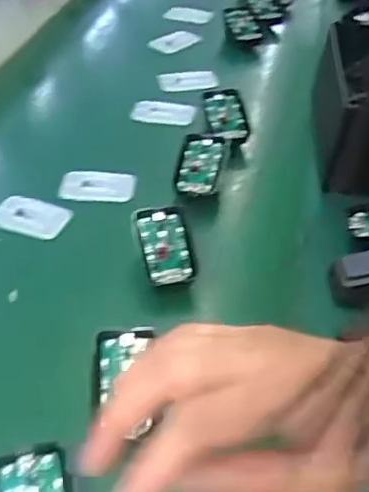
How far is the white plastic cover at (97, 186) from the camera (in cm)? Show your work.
Edges: (59, 185), (135, 188)
True span ≈ 7.4 cm
Apparent span = √((135 - 59)² + (188 - 185)²) = 76 px
Focal length ≈ 570 px
Depth = focal length · true span / apparent span = 570 · 7.4 / 76 = 55.5 cm
